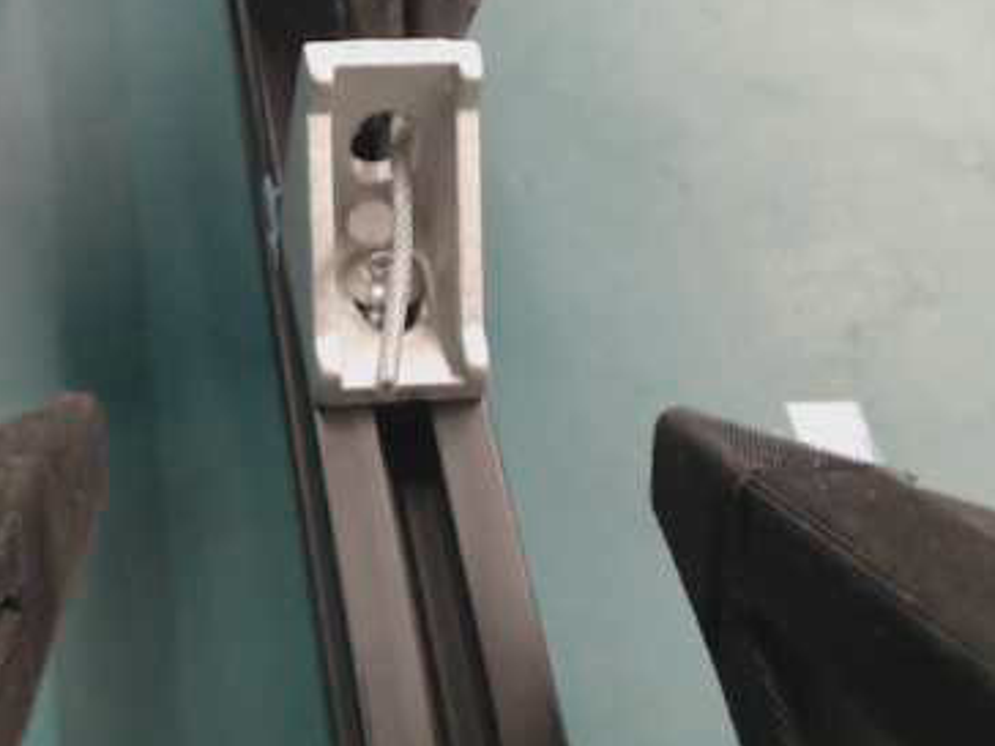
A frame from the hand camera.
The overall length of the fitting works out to 3.8 cm.
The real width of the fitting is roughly 2.2 cm.
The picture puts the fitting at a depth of 19.0 cm.
